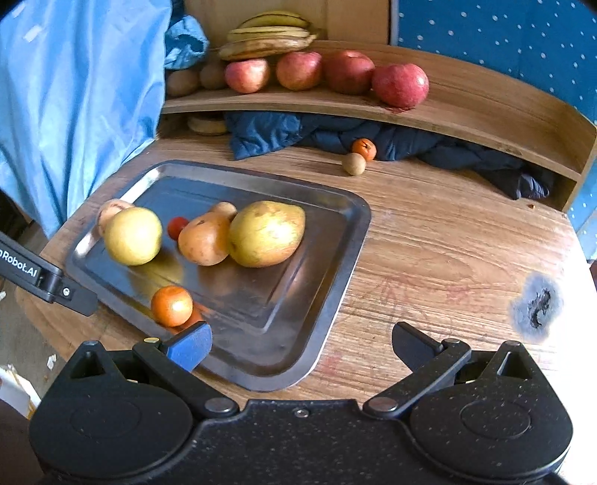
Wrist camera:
For my depth test, please say which of the spot at 119,344 and the spot at 95,116 is the farther object.
(A) the spot at 119,344 (B) the spot at 95,116
(B)
Give the depth of the spot at 162,356 relative to the camera.
(A) 2.0 centimetres (B) 7.5 centimetres (C) 3.9 centimetres
(B)
Compared with the spot at 64,313, is the spot at 162,378 farther from the camera?
(A) No (B) Yes
(A)
Depth to the spot at 265,316, please.
(A) 20.4 centimetres (B) 5.9 centimetres (C) 38.0 centimetres (D) 10.9 centimetres
(A)
Does the spot at 130,285 fall at a range of less than 47 centimetres from the camera?
(A) Yes (B) No
(A)
